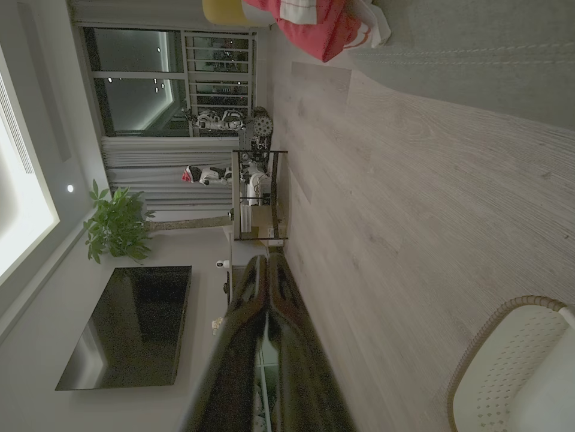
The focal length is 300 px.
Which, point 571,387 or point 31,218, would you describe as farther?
point 31,218

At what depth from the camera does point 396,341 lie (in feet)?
3.16

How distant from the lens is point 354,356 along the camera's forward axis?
1310 millimetres

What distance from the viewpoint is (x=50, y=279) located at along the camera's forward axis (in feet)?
8.99

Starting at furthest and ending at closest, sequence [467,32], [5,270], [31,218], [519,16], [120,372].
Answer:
1. [31,218]
2. [5,270]
3. [120,372]
4. [467,32]
5. [519,16]

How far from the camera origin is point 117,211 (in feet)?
11.81

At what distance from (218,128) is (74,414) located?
9.364 ft

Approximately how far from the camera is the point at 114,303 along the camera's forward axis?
255.0cm

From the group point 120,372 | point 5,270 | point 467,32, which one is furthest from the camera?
point 5,270

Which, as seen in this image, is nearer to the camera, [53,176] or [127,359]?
[127,359]

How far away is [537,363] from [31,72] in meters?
4.25

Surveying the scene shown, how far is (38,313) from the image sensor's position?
240.9cm

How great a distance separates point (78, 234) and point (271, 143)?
8.528 feet

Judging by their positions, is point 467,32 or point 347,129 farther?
point 347,129

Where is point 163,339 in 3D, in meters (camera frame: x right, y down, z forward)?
(-0.942, 0.949, 2.227)

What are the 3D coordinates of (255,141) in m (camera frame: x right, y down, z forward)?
(-0.382, -0.883, 3.572)

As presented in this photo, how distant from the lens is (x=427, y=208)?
2.592 ft

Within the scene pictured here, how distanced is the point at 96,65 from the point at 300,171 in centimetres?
320.8

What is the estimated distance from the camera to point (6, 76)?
96.86 inches

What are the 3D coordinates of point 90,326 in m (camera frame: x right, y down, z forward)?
(-1.609, 0.907, 2.327)

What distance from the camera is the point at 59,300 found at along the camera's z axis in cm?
256.1

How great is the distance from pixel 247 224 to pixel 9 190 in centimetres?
234.1

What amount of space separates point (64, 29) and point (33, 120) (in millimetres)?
1041
